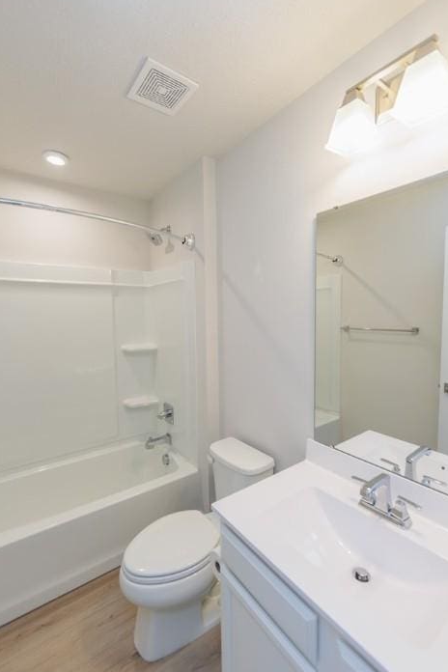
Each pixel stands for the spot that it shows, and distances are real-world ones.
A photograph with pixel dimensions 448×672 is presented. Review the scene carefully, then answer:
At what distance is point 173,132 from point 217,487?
194 centimetres

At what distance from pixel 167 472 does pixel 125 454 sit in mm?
395

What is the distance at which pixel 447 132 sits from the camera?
3.05ft

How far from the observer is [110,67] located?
46.5 inches

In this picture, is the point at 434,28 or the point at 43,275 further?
the point at 43,275

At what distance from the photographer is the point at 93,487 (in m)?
2.30

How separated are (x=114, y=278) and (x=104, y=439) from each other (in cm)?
126

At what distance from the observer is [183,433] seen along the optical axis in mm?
2233

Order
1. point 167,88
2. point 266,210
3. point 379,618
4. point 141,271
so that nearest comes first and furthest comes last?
1. point 379,618
2. point 167,88
3. point 266,210
4. point 141,271

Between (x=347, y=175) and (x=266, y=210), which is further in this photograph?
(x=266, y=210)

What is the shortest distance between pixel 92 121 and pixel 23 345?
4.75 ft

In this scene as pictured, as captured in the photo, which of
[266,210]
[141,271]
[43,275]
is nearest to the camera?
[266,210]

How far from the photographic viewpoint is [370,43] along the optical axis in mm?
1083

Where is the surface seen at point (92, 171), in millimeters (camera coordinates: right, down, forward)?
(-881, -1104, 2067)

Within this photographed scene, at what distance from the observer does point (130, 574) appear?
128 centimetres

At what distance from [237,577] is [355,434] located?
66cm

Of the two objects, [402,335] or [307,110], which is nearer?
[402,335]

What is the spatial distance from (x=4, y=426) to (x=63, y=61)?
2029mm

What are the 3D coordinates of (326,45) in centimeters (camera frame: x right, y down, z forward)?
(37, -104, 109)

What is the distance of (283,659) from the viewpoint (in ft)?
2.76

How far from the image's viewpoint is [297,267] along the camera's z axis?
1435 mm

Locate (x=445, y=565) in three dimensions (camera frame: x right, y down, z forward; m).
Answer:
(0.57, 0.59, 0.80)

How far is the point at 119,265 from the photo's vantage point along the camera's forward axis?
2.54 m
